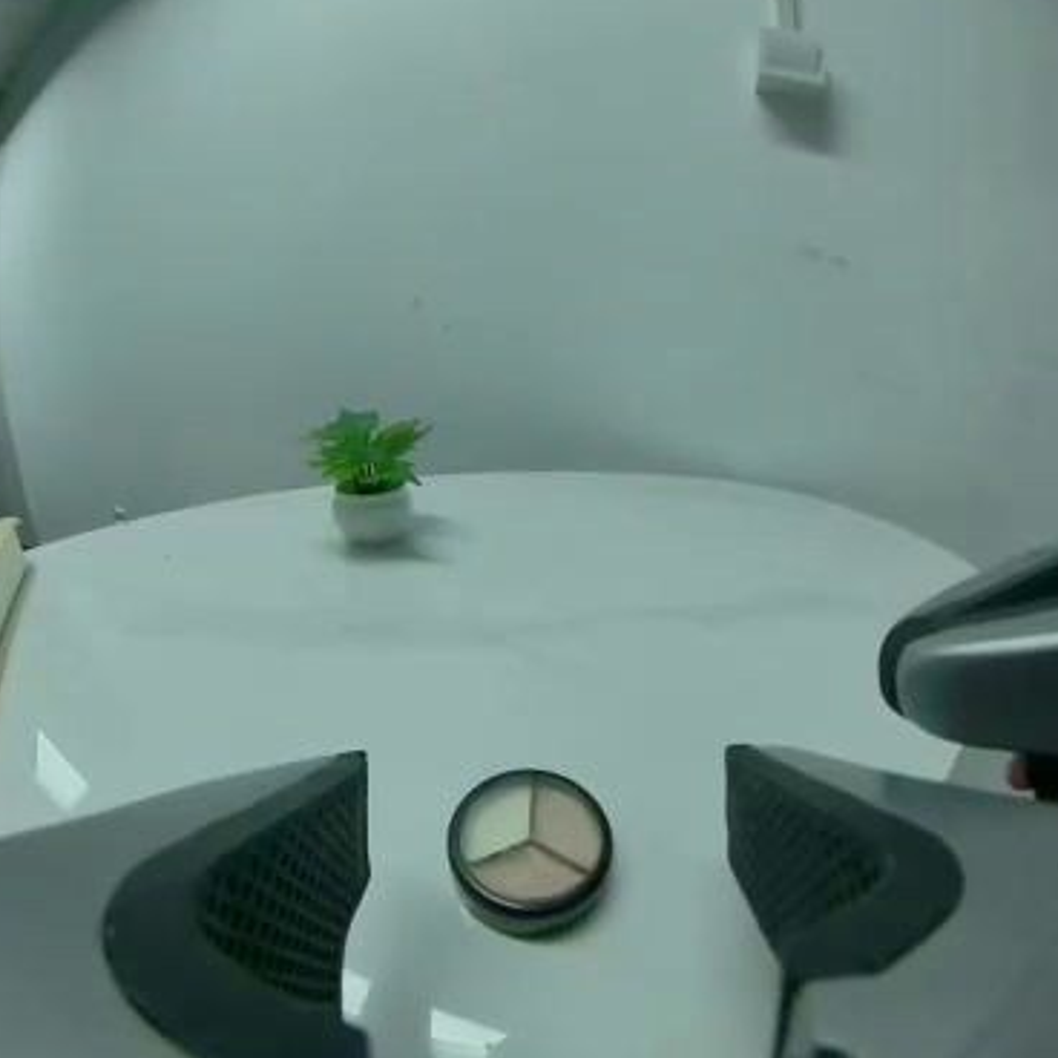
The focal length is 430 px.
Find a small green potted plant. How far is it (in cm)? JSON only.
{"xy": [363, 458], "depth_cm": 30.6}
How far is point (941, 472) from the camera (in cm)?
51.9
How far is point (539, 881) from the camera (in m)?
0.096
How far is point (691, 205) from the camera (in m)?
0.484
